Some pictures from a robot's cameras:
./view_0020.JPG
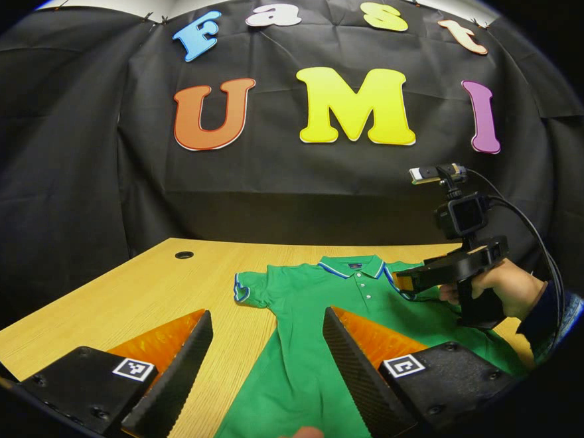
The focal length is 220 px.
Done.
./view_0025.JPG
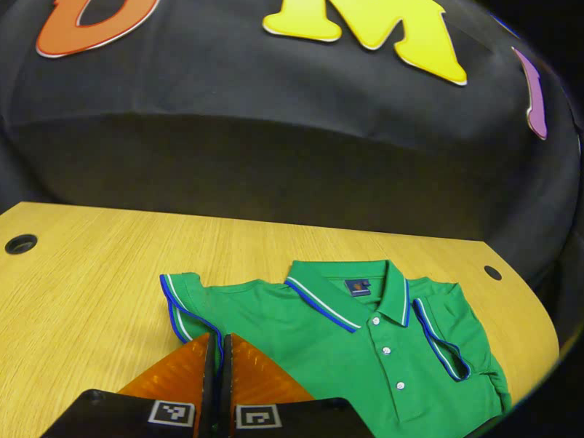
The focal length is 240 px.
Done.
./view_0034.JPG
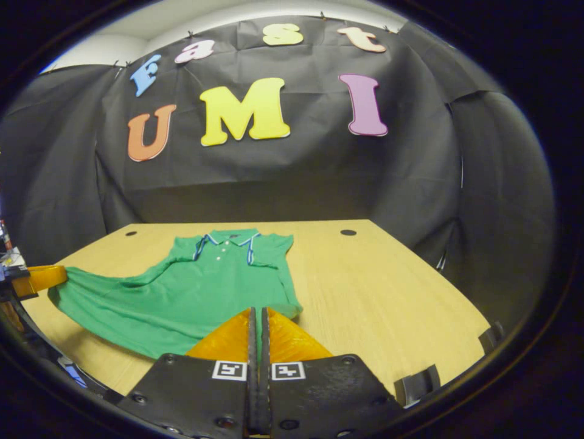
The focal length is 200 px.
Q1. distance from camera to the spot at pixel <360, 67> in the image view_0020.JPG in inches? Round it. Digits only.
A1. 20

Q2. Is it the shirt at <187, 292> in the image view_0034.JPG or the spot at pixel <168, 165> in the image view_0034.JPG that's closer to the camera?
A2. shirt at <187, 292> in the image view_0034.JPG

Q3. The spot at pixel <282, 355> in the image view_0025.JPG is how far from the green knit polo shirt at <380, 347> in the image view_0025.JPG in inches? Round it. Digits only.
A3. 4

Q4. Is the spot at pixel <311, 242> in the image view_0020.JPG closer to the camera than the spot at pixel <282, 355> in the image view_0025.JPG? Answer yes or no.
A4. no

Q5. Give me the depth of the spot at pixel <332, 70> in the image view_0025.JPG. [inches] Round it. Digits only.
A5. 10

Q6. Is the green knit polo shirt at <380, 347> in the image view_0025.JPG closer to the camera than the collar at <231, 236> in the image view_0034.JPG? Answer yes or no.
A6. yes

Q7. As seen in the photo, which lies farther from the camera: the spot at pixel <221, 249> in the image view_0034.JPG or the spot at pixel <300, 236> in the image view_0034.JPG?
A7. spot at pixel <300, 236> in the image view_0034.JPG

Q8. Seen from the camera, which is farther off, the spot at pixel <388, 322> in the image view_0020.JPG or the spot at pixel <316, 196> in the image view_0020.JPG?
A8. spot at pixel <316, 196> in the image view_0020.JPG

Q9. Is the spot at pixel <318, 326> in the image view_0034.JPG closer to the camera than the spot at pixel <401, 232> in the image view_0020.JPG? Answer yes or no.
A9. yes

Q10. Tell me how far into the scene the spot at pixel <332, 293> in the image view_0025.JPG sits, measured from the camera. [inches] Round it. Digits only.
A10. 10

